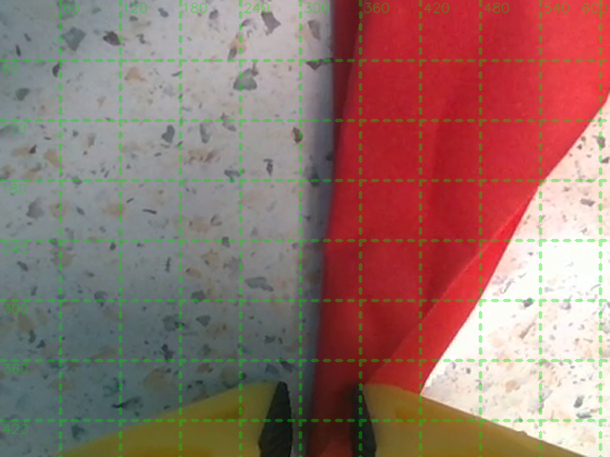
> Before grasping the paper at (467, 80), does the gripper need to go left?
Nope
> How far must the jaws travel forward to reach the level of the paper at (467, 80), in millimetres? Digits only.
17
